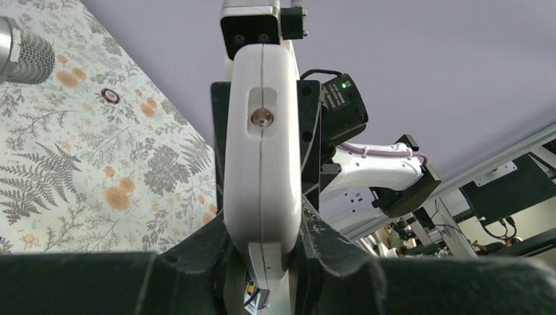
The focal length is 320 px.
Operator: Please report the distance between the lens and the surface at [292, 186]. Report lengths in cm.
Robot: 8.1 cm
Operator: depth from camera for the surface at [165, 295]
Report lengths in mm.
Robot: 45 mm
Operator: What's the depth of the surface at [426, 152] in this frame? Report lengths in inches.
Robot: 33.4 in
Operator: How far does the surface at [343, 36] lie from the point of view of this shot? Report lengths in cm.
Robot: 76.5 cm
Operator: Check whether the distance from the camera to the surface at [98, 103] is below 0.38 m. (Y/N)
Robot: N
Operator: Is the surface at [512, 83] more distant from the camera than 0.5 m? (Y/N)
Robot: Y
